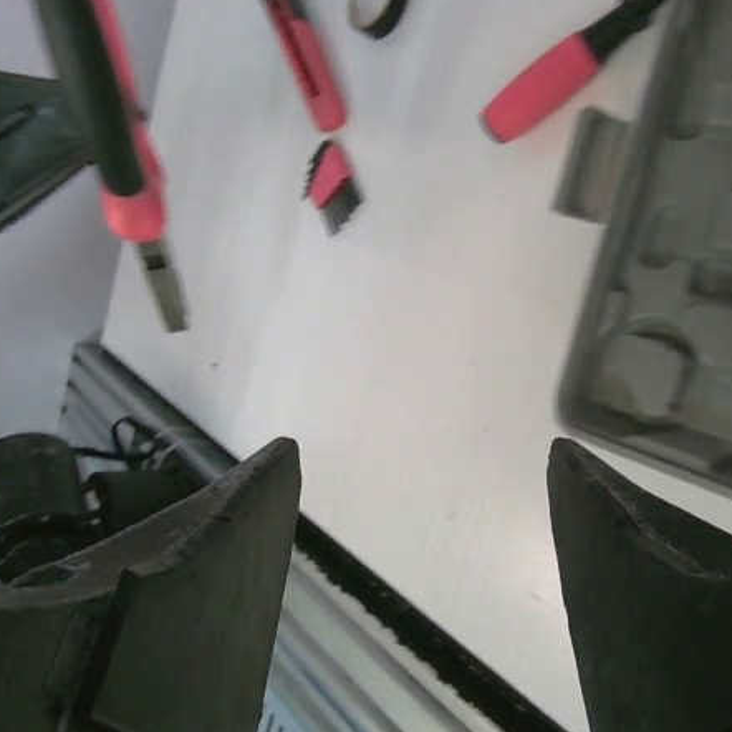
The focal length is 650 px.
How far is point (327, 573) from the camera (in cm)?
38.1
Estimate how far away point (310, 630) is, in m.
0.39
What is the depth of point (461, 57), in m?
0.34
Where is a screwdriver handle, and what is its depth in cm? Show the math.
Pixel: (563, 72)
Edges: (489, 133), (590, 47)
Apparent span = √((590 - 489)² + (133 - 47)²) = 133 px
Actual span ≈ 5.5 cm
Distance = focal length · actual span / apparent span = 650 · 5.5 / 133 = 26.9 cm
